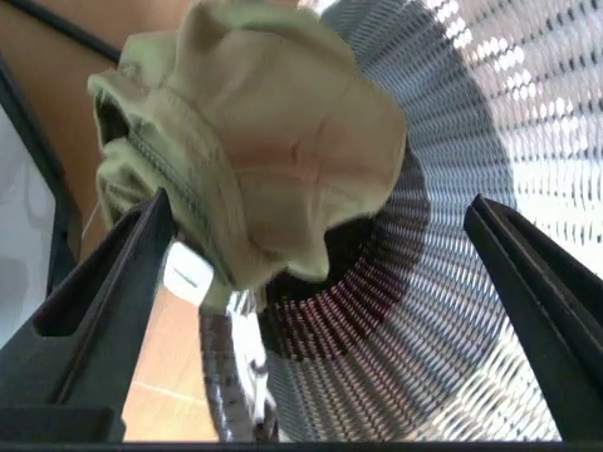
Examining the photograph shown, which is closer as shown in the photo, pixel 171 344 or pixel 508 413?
pixel 508 413

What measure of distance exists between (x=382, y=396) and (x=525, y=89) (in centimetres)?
37.0

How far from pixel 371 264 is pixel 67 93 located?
0.490 m

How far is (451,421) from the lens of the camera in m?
0.438

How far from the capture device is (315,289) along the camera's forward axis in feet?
2.207

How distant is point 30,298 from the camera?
372 mm

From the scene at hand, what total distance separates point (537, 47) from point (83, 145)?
0.537 metres

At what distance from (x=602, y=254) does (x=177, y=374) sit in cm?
59.6

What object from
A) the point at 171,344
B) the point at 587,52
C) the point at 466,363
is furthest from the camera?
the point at 171,344

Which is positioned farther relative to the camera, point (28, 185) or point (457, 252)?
point (457, 252)

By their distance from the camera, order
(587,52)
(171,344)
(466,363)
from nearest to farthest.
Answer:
1. (587,52)
2. (466,363)
3. (171,344)

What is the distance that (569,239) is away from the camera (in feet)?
1.177

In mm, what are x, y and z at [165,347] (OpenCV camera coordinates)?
(-224, 200, 664)

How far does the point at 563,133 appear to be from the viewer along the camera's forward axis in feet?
1.120

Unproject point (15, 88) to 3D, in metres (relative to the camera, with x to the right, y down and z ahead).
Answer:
(-0.254, -0.122, 0.352)

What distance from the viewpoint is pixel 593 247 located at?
1.106 ft

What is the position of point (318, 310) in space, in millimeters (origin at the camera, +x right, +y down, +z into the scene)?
(27, 135, 646)

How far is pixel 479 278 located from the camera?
1.547 ft

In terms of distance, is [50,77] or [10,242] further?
[50,77]

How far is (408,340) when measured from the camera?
0.536m

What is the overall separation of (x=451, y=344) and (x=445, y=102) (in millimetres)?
281

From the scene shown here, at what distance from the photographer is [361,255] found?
64.8 centimetres

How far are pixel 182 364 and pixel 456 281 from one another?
1.470ft
